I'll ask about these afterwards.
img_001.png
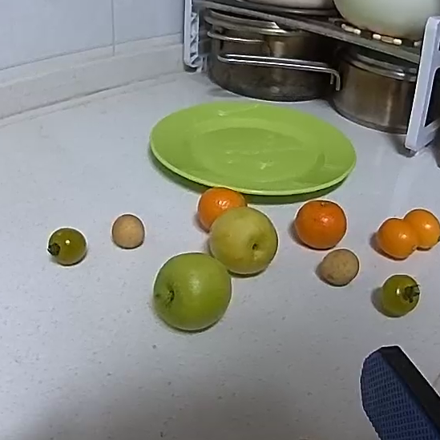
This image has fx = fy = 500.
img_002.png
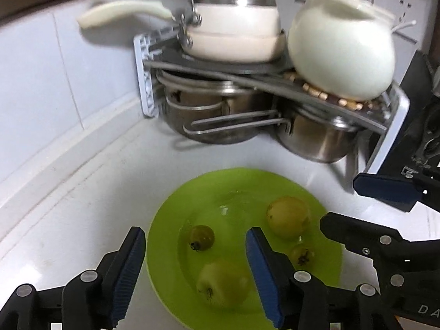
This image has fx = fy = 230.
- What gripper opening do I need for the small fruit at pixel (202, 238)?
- 0.026 metres
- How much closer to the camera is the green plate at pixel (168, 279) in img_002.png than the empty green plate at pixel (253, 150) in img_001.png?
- 0.323 metres
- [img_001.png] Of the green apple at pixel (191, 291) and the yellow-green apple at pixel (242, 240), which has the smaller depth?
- the green apple
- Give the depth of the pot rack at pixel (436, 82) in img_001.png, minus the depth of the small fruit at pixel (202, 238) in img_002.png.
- 0.276 metres
